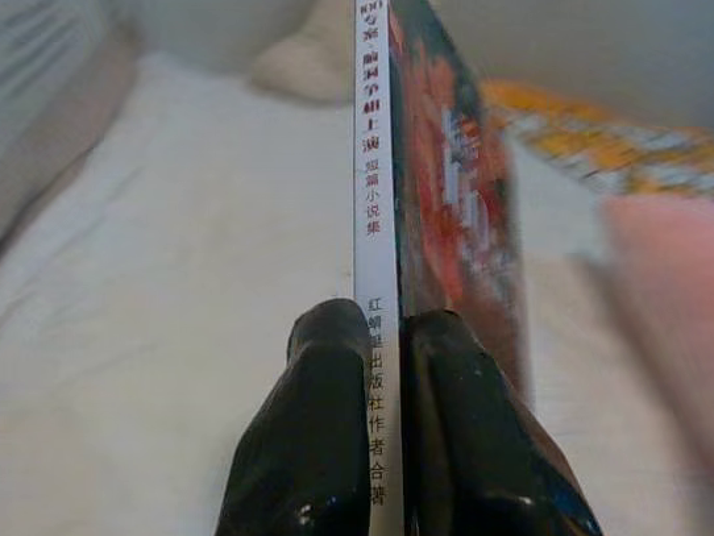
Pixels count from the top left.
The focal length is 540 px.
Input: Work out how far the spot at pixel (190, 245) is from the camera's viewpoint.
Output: 541 mm
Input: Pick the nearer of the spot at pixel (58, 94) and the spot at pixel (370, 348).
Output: The spot at pixel (370, 348)
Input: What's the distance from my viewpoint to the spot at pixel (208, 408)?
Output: 362 mm
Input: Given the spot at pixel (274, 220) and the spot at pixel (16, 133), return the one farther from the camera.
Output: The spot at pixel (274, 220)
